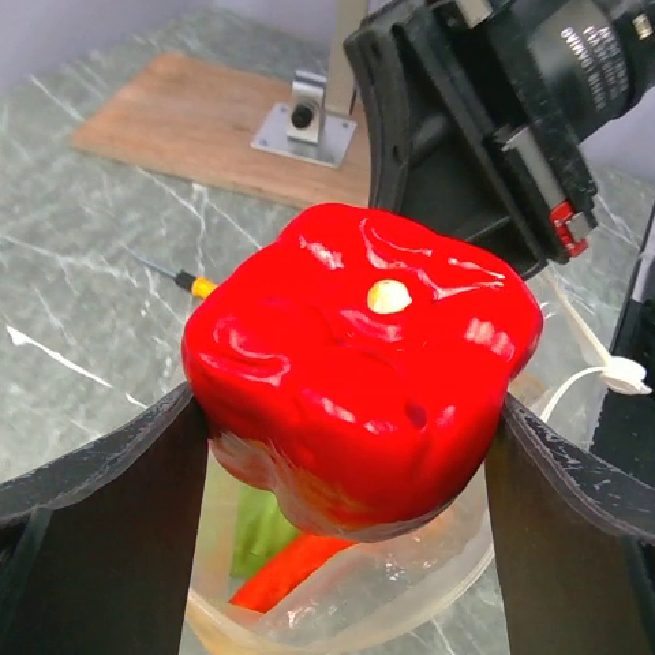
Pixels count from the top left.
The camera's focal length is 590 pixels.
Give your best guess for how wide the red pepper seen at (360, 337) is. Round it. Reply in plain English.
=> Edge to edge, the red pepper seen at (360, 337) spans 6 centimetres.
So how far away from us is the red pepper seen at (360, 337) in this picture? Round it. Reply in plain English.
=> The red pepper seen at (360, 337) appears at a camera distance of 12 centimetres.
